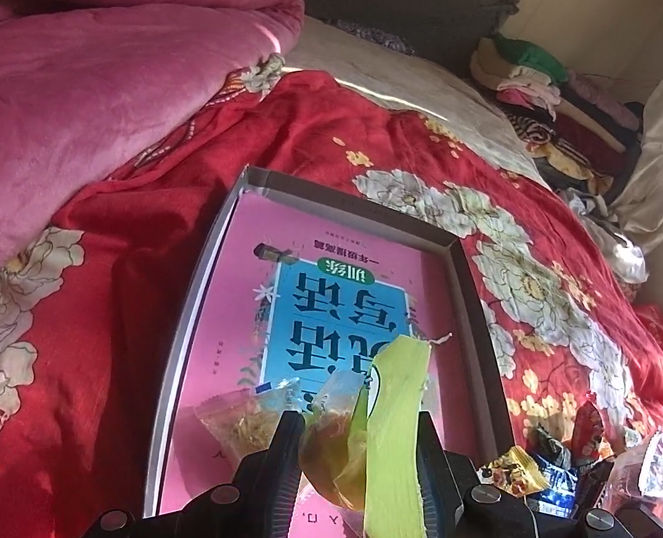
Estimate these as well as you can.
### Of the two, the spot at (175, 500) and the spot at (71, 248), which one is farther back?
spot at (71, 248)

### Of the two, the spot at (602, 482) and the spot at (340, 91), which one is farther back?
spot at (340, 91)

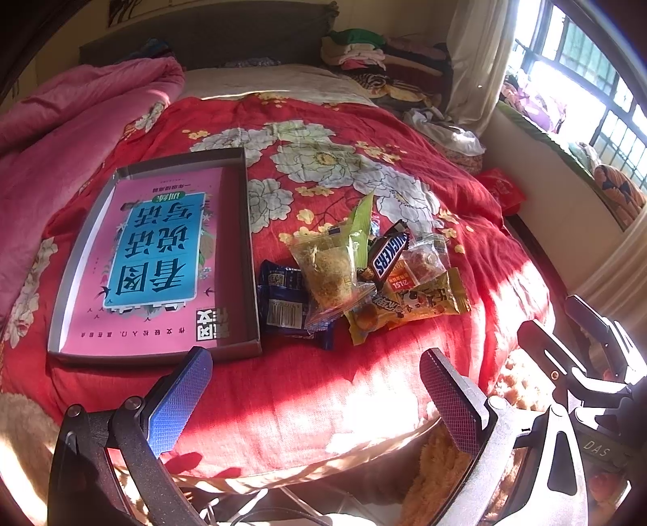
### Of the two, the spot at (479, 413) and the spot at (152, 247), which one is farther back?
spot at (152, 247)

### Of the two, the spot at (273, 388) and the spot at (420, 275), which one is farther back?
spot at (420, 275)

